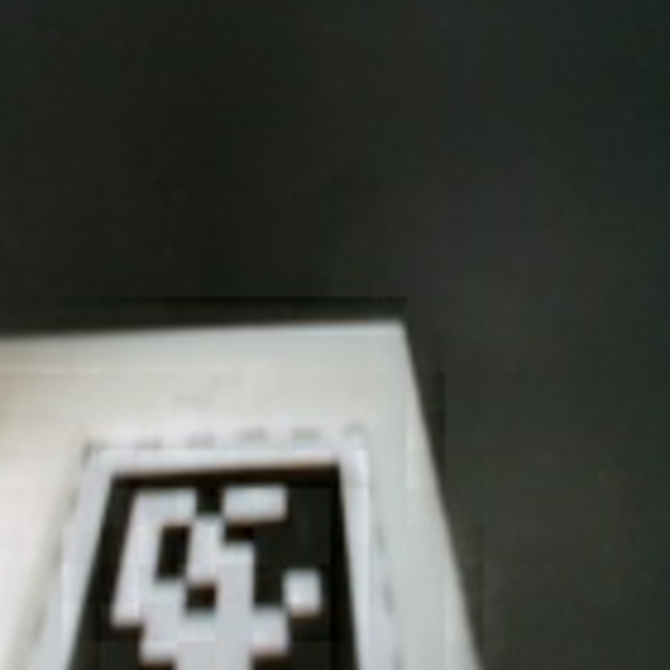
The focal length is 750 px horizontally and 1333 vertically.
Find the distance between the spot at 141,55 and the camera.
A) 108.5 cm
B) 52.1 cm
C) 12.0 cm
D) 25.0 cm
C
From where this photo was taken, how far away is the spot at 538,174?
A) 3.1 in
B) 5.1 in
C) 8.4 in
B
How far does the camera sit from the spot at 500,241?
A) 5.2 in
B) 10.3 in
A
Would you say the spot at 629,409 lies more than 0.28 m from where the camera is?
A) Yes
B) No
B
